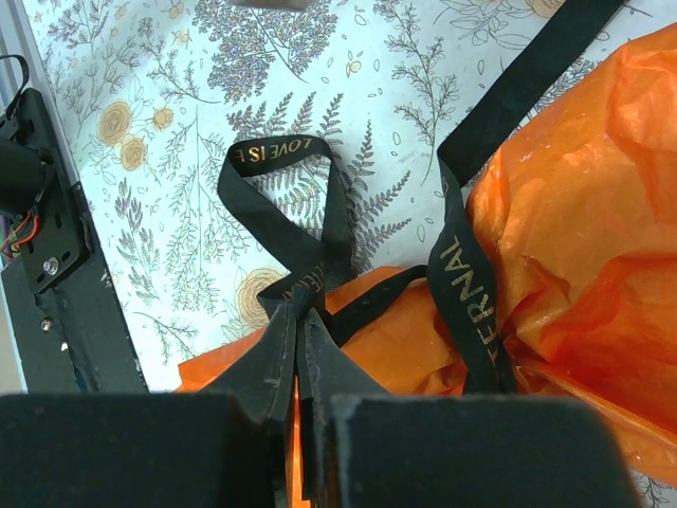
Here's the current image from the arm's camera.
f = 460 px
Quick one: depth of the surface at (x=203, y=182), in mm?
It's roughly 327 millimeters from the lens.
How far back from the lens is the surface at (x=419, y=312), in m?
0.187 meters from the camera.
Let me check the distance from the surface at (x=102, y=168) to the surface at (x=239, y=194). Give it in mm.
Roughly 155 millimeters.
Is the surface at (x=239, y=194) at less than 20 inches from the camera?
yes
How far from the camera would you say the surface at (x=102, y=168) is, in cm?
Somewhere near 37.3 centimeters.
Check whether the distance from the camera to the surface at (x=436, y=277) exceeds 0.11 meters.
yes
